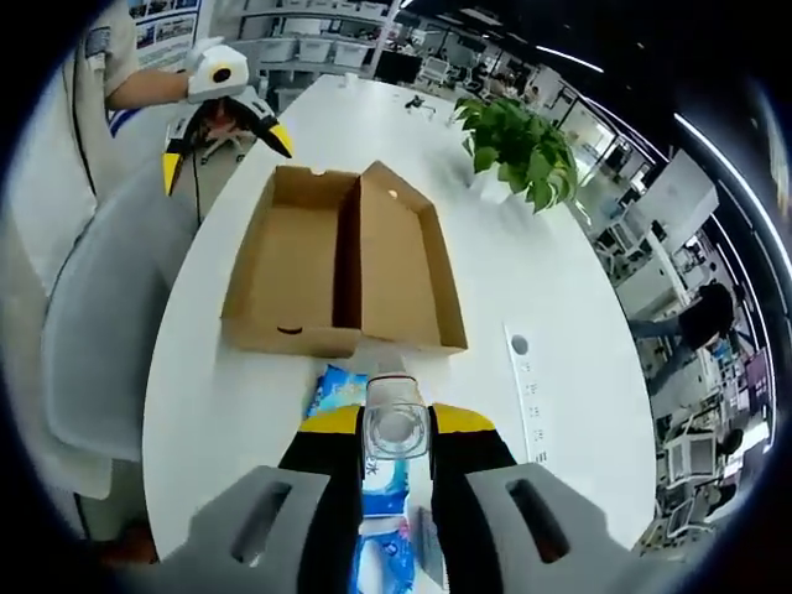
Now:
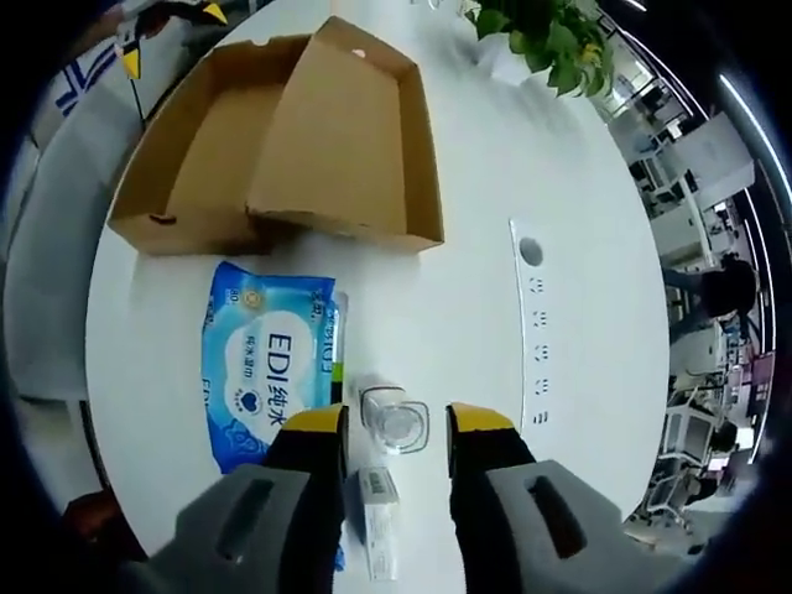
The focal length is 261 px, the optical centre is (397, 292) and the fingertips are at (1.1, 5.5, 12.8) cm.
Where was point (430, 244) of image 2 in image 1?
[457, 350]
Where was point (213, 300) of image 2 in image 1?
[321, 391]
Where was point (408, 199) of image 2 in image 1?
[439, 317]
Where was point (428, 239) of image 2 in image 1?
[457, 347]
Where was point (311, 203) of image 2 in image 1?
[392, 328]
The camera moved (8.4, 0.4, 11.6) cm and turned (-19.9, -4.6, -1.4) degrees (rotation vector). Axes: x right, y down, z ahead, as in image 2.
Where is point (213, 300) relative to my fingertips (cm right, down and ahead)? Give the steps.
Match in image 1: (321, 391)
Lens distortion: too large to triangulate
Depth by eye ~ 17.1 cm
Right of the camera ~ -14.7 cm
Down from the camera ~ 0.6 cm
Offset = (right, down, depth) - fingertips = (-14.7, 0.6, 17.1) - (1.1, 5.5, 12.8) = (-15.8, -4.9, 4.3) cm
Between the fingers? no
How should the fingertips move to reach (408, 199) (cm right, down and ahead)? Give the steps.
Match in image 1: (439, 317)
Lens distortion: small
With the camera's turn undone = (439, 317) rotated by (19.9, 4.6, 1.4) degrees = (463, 226)
Parallax in x = 463 - 408 = 55 px
Pixels from centre = 463 - 397 = 66 px
Depth = (focal length * move right - pixels from centre * move ahead) / parallax = (261 * 8.4 - 66 * 11.6) / 55 = (2192.4 - 765.6) / 55 = 1426.8 / 55 = 25.9 cm
Right of the camera ~ 1.2 cm
Down from the camera ~ -9.6 cm
Offset = (right, down, depth) - fingertips = (1.2, -9.6, 25.9) - (1.1, 5.5, 12.8) = (0.1, -15.1, 13.1) cm
Between the fingers? no
